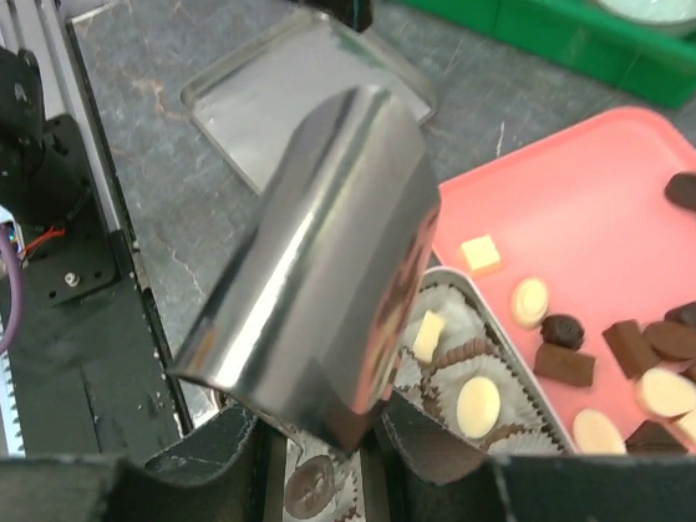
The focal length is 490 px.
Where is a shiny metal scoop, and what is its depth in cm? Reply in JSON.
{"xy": [319, 262], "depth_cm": 9.2}
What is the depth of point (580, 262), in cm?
36.4
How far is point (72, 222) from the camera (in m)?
0.417
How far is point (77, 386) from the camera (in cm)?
37.2
